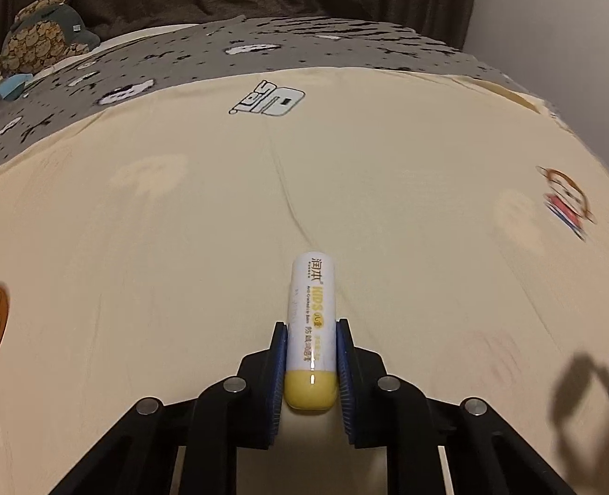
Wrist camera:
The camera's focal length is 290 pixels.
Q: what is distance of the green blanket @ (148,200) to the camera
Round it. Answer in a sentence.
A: I don't see the green blanket anywhere in the frame.
Q: Where in the image can you see the grey blanket?
A: (265,57)
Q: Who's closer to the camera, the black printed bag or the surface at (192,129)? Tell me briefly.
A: I don't see a black printed bag.
Q: what depth is the surface at (528,195) at
Round it. Tell me briefly.
A: The depth at the surface at (528,195) is 8 in.
Q: For the surface at (245,256) and the lip balm, which is farther from the camera? Answer in a sentence.
A: Of the surface at (245,256) and the lip balm, the one farther from the camera is the surface at (245,256).
